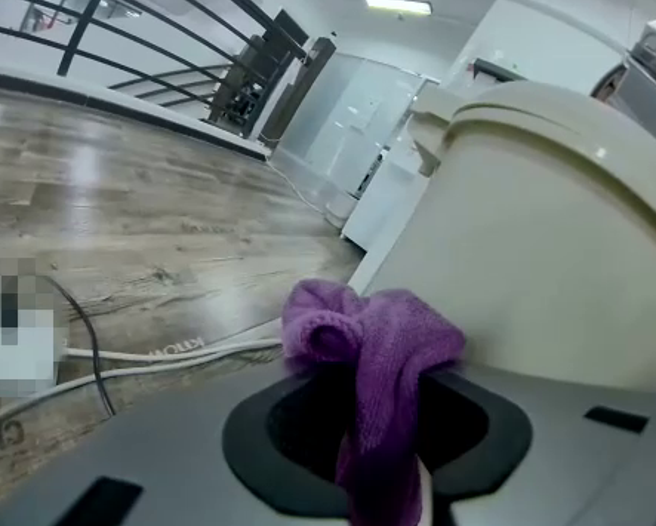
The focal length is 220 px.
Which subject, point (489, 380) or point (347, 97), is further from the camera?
point (347, 97)

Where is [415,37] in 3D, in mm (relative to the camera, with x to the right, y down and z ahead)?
(1222, -3577, 2358)

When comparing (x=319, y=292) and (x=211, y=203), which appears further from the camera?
(x=211, y=203)

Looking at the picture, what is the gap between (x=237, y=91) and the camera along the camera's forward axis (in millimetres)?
2401

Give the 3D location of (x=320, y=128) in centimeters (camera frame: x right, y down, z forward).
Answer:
(-20.9, -248.4, 376.8)

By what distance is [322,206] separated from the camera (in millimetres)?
1544

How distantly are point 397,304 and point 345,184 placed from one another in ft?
12.277

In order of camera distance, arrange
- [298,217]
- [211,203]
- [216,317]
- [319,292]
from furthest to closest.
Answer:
[298,217] → [211,203] → [216,317] → [319,292]

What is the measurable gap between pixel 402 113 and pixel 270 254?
3.612 metres

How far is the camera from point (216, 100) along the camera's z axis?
2425 millimetres

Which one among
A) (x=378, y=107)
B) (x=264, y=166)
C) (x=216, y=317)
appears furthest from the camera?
(x=378, y=107)

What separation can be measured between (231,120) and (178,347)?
3147 millimetres

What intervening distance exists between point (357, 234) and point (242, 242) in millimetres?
601

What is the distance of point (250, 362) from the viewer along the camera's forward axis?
337 mm

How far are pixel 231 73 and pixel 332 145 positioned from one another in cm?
198.6

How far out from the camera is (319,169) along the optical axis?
150.83 inches

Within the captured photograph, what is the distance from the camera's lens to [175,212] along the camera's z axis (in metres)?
0.559

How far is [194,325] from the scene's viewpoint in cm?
34.1

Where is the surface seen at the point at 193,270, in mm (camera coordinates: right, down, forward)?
(-273, 18, 437)

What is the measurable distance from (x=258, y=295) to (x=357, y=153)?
3578 millimetres

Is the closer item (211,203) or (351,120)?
(211,203)

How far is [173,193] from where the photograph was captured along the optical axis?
2.082ft

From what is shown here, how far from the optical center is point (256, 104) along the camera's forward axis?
1.638 m
